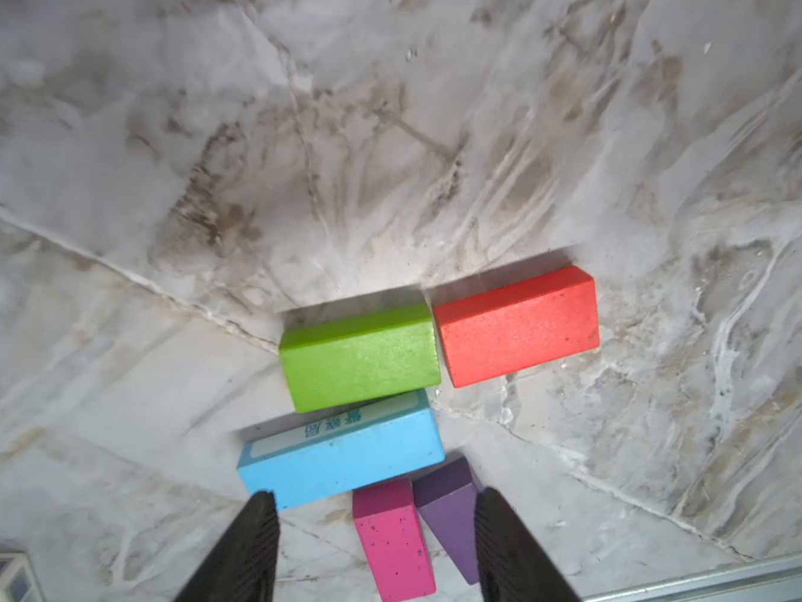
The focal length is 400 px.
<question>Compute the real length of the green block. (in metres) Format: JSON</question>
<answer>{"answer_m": 0.059}</answer>
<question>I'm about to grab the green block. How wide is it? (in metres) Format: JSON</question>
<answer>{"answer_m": 0.031}</answer>
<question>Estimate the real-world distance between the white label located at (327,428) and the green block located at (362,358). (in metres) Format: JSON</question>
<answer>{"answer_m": 0.040}</answer>
